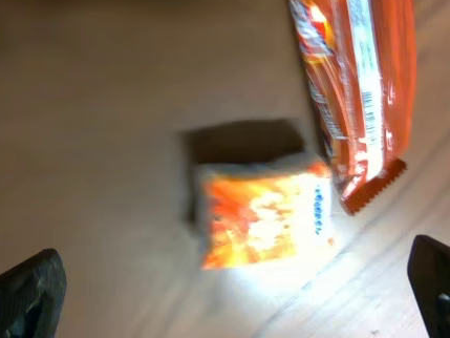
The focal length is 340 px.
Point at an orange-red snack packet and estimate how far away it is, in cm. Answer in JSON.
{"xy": [351, 7], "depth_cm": 16.3}
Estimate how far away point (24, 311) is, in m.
0.078
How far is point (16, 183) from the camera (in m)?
0.171
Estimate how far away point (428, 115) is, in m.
0.210
